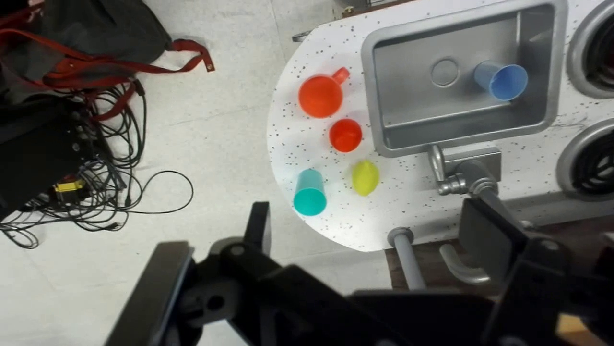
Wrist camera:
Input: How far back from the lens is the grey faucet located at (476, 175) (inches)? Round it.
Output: 19
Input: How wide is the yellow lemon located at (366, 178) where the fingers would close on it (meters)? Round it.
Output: 0.04
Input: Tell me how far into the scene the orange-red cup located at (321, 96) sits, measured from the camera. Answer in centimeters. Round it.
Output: 45
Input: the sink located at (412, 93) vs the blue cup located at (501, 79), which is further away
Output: sink
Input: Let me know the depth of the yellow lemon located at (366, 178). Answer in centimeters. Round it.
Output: 52
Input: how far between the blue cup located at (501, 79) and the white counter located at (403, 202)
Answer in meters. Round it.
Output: 0.22
